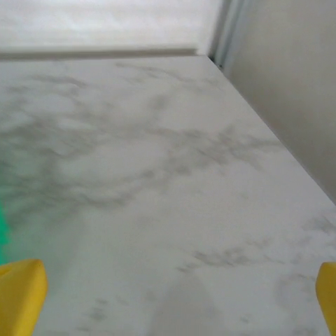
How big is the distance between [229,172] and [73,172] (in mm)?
168

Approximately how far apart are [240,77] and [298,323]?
41.5cm

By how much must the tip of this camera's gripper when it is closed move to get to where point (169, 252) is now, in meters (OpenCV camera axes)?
(-0.003, 0.037, 0.146)

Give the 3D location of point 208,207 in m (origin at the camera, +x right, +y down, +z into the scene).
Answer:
(0.042, 0.039, 0.277)

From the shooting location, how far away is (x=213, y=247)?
9.77 inches

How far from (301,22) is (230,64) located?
16.5 cm

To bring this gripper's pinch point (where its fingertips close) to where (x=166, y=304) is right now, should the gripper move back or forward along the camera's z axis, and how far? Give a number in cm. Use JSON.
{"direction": "forward", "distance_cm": 11.8}

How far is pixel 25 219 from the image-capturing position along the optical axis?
238mm

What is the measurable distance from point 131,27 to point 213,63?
5.90 inches

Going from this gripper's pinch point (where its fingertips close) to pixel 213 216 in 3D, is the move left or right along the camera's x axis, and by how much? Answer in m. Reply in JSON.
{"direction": "right", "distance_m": 0.041}

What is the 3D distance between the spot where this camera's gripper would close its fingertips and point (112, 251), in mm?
151

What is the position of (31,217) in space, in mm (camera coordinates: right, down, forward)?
(-117, 42, 240)

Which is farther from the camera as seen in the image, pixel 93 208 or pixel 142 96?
pixel 142 96

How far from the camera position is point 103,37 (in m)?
0.438

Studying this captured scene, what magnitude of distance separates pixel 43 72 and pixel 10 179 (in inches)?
7.24

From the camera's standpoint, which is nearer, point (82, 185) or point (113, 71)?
point (82, 185)

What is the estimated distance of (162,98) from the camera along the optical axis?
1.269 feet

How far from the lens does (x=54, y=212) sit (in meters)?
0.247

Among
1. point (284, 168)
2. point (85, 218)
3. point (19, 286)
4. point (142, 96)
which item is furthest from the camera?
point (142, 96)

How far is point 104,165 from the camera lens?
0.953ft

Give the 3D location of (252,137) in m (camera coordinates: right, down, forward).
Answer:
(0.112, -0.041, 0.363)

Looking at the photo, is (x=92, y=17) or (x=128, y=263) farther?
(x=92, y=17)

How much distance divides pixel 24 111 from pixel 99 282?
0.220m

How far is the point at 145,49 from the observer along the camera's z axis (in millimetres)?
478

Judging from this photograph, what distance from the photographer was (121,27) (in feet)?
1.432

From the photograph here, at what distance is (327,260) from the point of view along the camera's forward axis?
257mm

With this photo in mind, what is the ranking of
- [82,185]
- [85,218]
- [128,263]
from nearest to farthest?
[128,263], [85,218], [82,185]
